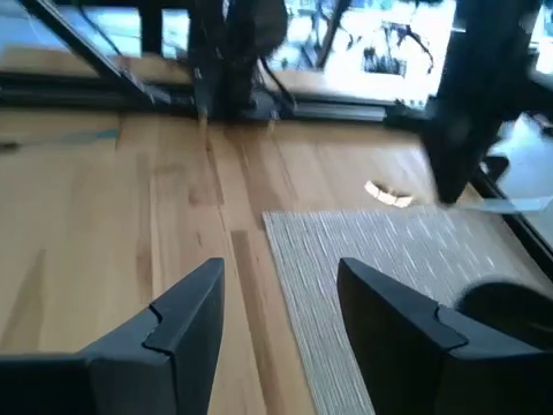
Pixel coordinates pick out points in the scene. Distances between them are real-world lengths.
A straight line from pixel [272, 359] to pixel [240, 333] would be 36 mm long.
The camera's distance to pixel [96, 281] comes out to 340 mm.
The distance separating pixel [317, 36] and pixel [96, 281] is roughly 3042 mm.
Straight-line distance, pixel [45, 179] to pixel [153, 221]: 136 mm.
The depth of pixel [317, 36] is 2985 mm.
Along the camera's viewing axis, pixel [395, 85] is 767 mm out.
